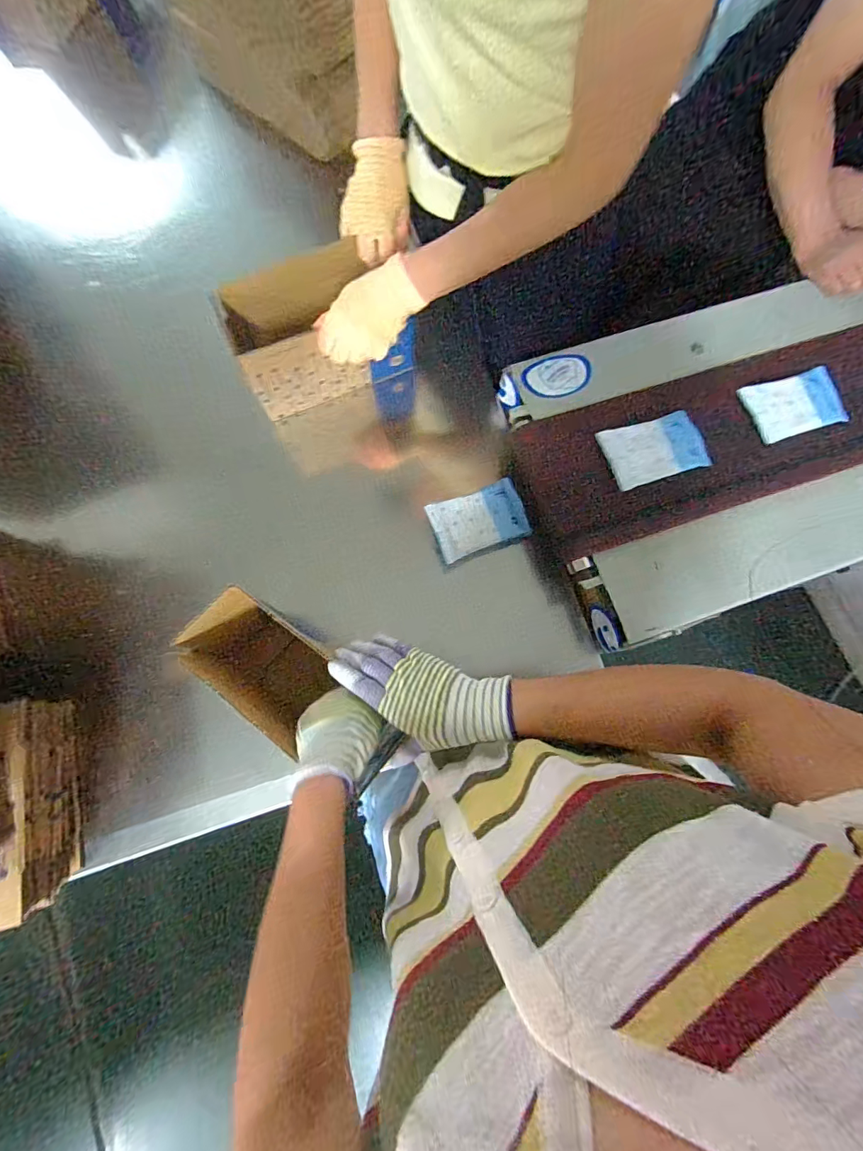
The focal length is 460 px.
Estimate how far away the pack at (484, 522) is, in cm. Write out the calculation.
Opposite edges: (433, 537), (523, 505)
Actual size ≈ 13.5 cm
Size in pixels = √((523 − 433)² + (537 − 505)²) = 96 px
Distance = focal length × actual size / size in pixels = 460 × 13.5 / 96 = 64.7 cm
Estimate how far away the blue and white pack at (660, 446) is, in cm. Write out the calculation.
Opposite edges: (607, 463), (701, 435)
Actual size ≈ 13.0 cm
Size in pixels = √((701 − 607)² + (463 − 435)²) = 98 px
Distance = focal length × actual size / size in pixels = 460 × 13.0 / 98 = 61.0 cm
